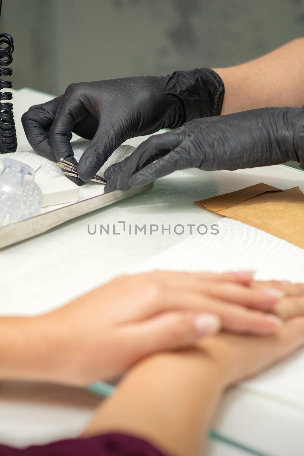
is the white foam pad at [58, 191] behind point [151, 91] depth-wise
no
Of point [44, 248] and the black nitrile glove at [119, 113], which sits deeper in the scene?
black nitrile glove at [119, 113]
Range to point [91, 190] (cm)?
52.4
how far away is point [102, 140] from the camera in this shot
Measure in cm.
53.8
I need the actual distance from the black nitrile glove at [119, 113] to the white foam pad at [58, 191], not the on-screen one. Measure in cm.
11.3
